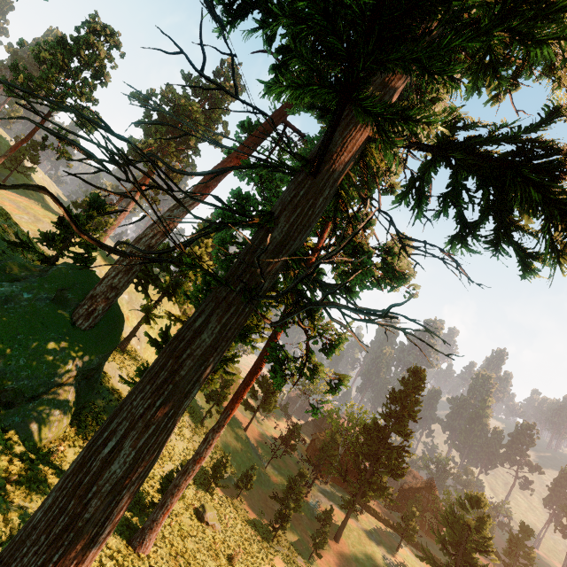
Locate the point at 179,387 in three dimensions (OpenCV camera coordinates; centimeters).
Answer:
(-256, 256, 697)

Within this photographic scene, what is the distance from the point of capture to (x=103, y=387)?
22047mm

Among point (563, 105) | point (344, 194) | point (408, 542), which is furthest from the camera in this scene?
point (408, 542)

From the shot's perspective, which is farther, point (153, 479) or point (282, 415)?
point (282, 415)

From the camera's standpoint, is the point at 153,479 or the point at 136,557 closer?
the point at 136,557

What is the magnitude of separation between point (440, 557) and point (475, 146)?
221ft

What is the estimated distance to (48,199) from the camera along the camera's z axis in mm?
55781

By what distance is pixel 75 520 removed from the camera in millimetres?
5980

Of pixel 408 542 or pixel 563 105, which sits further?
pixel 408 542

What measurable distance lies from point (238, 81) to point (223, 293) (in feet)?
208

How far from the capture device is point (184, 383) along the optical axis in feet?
23.0

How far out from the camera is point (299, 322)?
36.5ft

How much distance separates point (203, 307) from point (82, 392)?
15.5 metres

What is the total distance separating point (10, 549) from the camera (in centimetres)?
600

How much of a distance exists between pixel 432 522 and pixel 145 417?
230ft

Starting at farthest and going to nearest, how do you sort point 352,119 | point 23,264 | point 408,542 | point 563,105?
point 408,542 → point 23,264 → point 352,119 → point 563,105

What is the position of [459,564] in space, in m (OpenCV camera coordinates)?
(21.19, 33.89, 34.16)

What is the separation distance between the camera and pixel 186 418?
31.6m

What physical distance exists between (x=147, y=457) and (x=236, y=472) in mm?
32164

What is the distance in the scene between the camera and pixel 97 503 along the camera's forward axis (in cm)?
614

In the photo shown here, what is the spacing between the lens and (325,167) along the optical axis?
27.9 ft

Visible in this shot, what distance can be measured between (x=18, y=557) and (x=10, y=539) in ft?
18.8

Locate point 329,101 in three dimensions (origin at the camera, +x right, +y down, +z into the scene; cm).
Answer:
(118, -470, 732)
